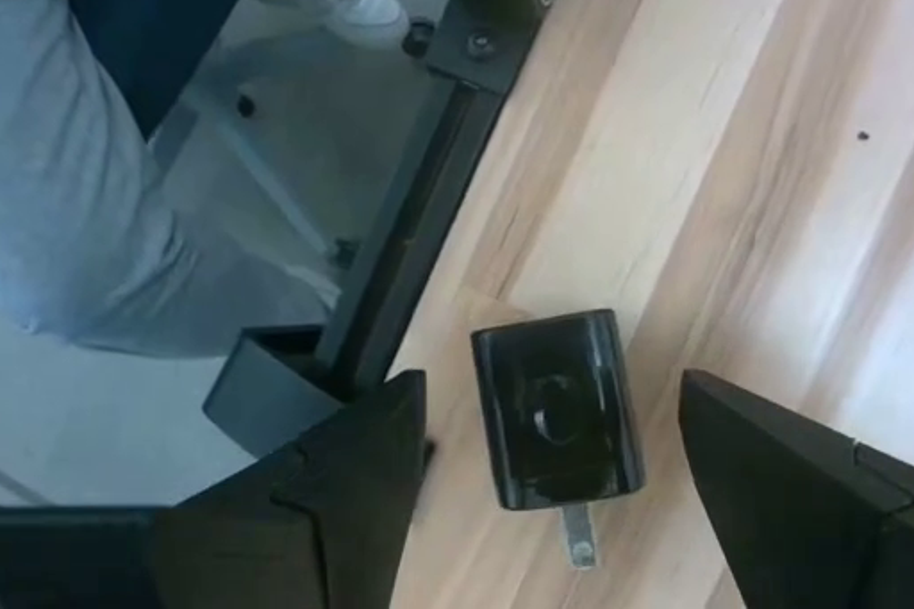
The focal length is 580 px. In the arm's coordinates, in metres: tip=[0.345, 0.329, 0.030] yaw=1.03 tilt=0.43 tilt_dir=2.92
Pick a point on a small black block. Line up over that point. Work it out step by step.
Small black block: pixel (552, 409)
Spot straight below the gripper: (558, 386)
Gap right in the picture ≈ -0.001 m
Gap up in the picture ≈ -0.004 m
Picture right, in the arm's axes = (cos(yaw), sin(yaw)) = (cos(1.03), sin(1.03)) = (0.515, 0.857)
Picture up, in the arm's axes = (-sin(yaw), cos(yaw)) = (-0.857, 0.515)
Move = gap right × picture right + gap up × picture up = -0.001 × (0.515, 0.857) + (-0.004) × (-0.857, 0.515) = (0.003, -0.003) m
Goal = tip + move = (0.345, 0.329) + (0.003, -0.003) = (0.348, 0.326) m
Length of the move = √(0.003² + (-0.003)²) = 0.004 m
Lined up before the move (within 0.02 m)? 0.004 < 0.02, so yes
